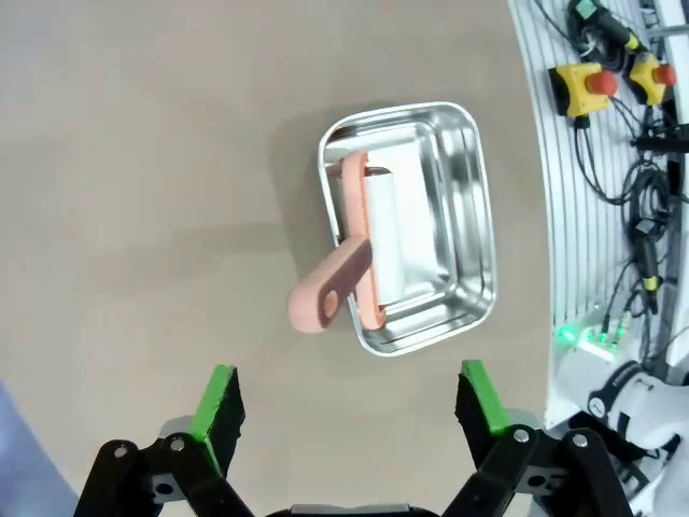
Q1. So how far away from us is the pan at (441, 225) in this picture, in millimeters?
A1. 347 millimeters

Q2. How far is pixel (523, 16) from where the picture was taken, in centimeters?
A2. 47.0 centimeters

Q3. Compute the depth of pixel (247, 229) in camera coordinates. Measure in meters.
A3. 0.305 meters

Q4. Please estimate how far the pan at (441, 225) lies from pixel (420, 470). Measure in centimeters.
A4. 29.4 centimeters

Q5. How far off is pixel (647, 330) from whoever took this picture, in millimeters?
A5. 675 millimeters

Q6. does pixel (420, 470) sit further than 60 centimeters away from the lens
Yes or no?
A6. no

